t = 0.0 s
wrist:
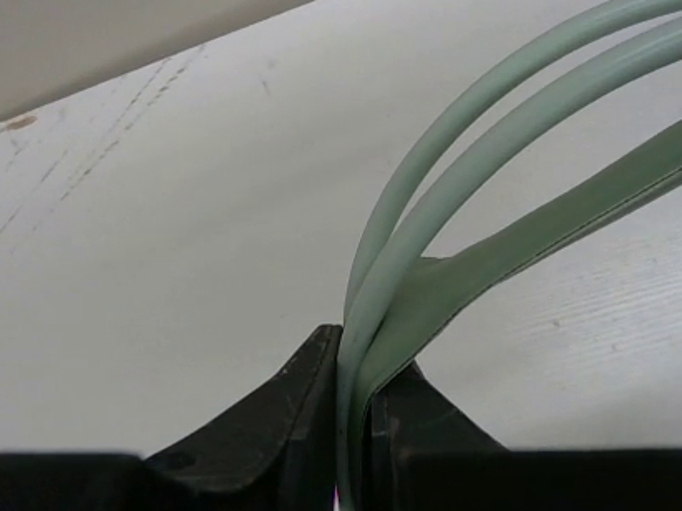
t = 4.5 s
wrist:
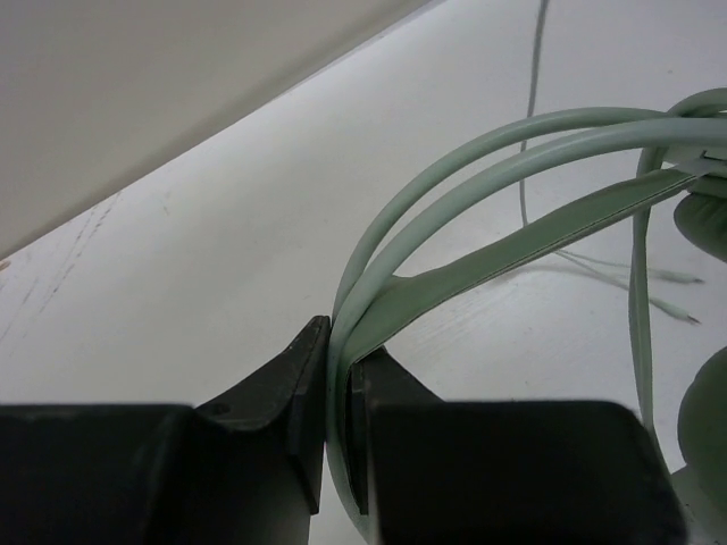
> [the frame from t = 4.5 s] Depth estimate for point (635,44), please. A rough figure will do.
about 57 cm
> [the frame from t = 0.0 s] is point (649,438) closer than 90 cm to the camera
yes
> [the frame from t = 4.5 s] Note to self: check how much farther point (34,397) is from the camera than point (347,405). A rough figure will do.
about 42 cm
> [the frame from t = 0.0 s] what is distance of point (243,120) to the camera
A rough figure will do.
about 56 cm
